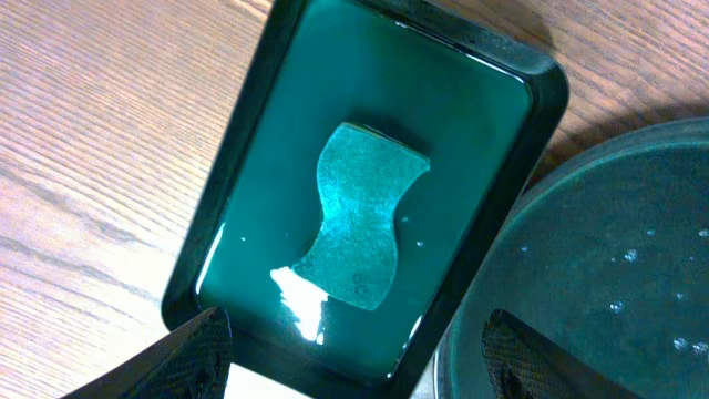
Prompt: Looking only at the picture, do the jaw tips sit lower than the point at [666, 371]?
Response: No.

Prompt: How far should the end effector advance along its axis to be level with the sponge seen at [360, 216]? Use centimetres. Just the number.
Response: 14.6

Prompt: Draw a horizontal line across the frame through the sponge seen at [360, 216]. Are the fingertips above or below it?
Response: Below.

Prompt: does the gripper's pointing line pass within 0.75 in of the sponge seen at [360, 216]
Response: No.

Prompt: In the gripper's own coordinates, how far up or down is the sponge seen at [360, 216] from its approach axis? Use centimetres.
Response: 4.7 down

